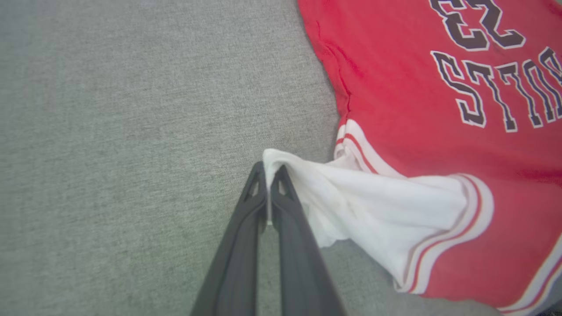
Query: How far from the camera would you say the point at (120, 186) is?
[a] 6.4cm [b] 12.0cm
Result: b
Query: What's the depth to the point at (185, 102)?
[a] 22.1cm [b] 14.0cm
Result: b
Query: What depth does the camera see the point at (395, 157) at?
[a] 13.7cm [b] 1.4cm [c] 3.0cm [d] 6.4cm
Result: a
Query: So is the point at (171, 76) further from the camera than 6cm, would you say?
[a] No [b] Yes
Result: b
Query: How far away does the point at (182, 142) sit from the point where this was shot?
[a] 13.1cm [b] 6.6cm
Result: a
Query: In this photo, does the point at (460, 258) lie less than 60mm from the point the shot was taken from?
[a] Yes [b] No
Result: b
